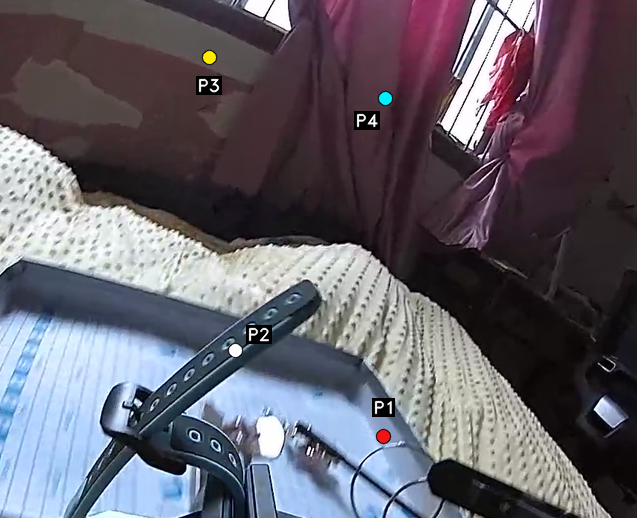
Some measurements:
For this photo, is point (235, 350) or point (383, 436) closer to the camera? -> Point (235, 350)
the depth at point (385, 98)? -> Approx. 1250 mm
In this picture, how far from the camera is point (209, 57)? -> Approx. 1158 mm
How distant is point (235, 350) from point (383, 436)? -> Approx. 330 mm
